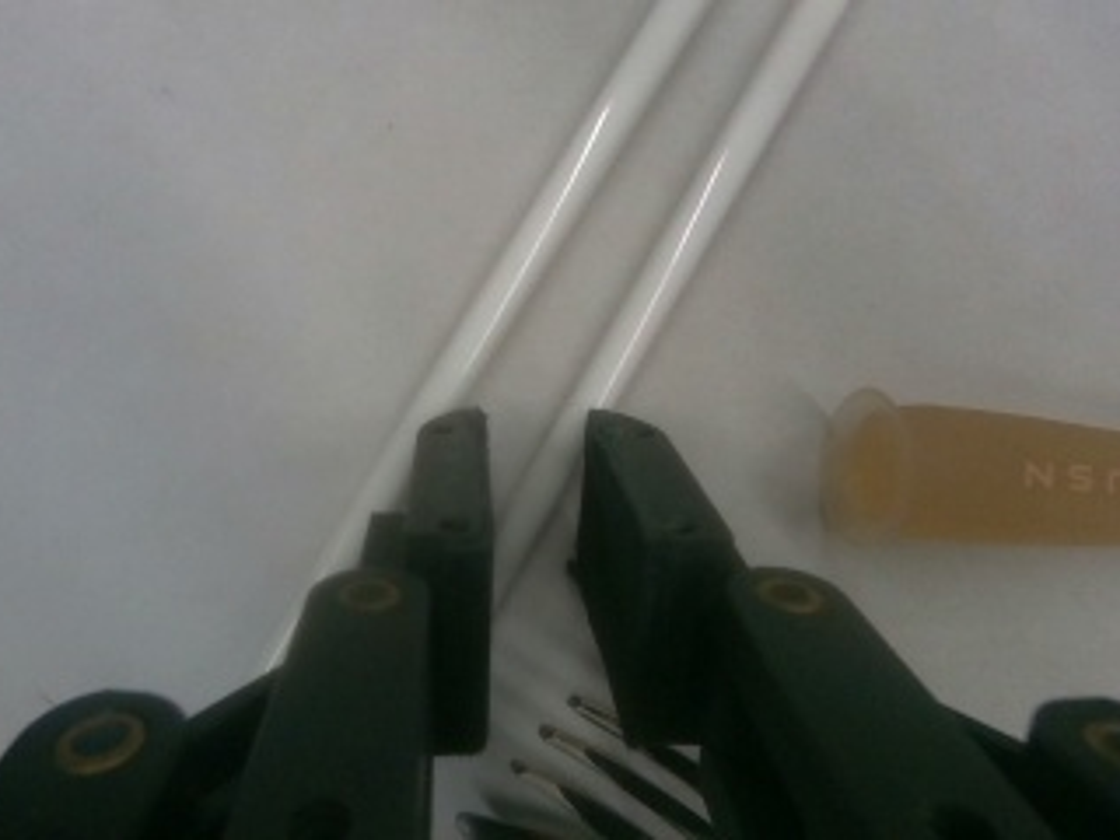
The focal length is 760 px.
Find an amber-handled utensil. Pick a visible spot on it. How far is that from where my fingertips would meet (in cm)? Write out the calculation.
Where the fingertips would meet: pixel (524, 465), depth: about 11.2 cm
Amber-handled utensil: pixel (1020, 474), depth: about 9.4 cm
Ahead = object depth - fingertip depth = 9.4 - 11.2 = -1.8 cm
Right of the fingertips: about 6.0 cm
Down from the fingertips: about 0.0 cm
Total distance = sqrt(ahead^2 + right^2 + down^2) = sqrt((-1.8)^2 + 6.0^2 + 0.0^2) = 6.3 cm
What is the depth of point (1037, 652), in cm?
11.0
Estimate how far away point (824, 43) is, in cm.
11.4
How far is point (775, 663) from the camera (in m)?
0.058
